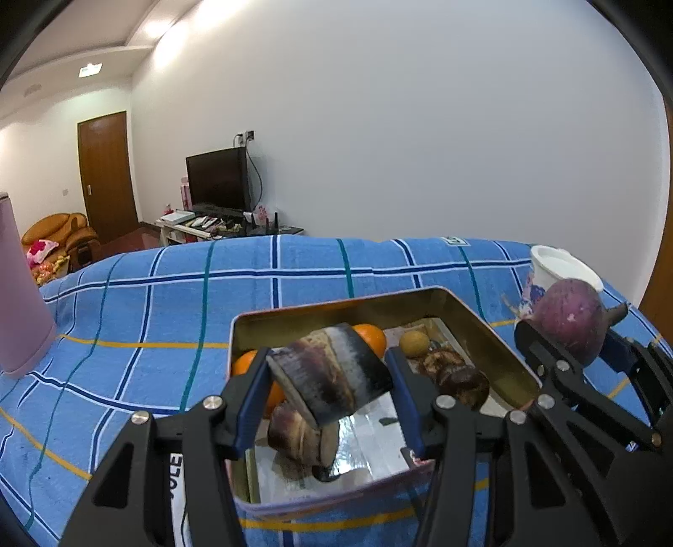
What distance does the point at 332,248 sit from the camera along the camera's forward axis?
0.955 ft

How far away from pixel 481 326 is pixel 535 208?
1035 millimetres

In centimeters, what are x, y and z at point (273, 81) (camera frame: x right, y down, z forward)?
(-34.9, -128.2, 119.2)

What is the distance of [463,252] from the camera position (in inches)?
11.51

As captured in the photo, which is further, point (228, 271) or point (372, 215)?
point (372, 215)

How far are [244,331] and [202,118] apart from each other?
2.310 metres

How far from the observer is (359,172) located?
121.1 cm

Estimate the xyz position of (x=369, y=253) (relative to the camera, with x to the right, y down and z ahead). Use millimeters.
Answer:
(47, -39, 293)

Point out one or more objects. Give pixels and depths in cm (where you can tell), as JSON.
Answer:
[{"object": "black television", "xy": [217, 179], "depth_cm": 162.5}, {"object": "tall pale pink cylinder", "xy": [19, 303]}]

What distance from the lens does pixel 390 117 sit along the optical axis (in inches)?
38.88

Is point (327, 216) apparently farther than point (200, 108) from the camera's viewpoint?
No

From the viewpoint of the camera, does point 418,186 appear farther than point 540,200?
Yes

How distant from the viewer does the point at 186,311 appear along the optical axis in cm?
24.5

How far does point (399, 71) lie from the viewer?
2.763 feet

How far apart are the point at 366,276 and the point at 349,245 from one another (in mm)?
48

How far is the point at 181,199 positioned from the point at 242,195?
4.165 feet

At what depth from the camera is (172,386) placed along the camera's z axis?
0.592 ft

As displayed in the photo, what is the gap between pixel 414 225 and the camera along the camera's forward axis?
1176 millimetres
